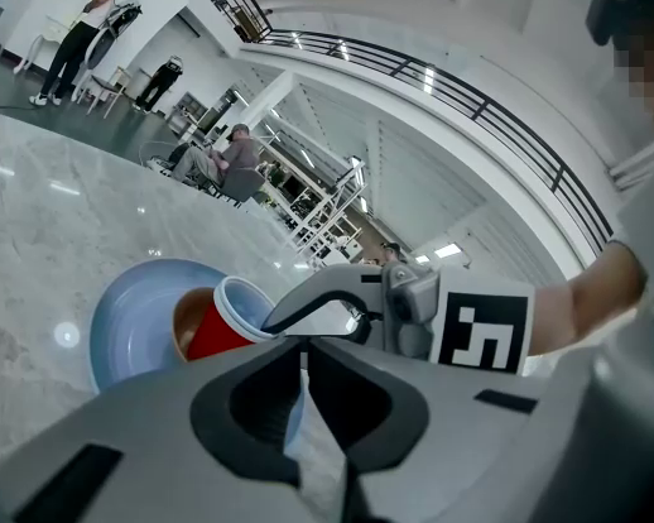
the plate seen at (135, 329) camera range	0.4 ft
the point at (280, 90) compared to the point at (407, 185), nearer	the point at (280, 90)
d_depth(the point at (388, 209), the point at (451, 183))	7.8 ft
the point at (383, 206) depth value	15.8 ft
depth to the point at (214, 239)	1.2 ft
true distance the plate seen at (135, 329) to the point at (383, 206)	17.0 ft
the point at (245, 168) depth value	5.3 ft
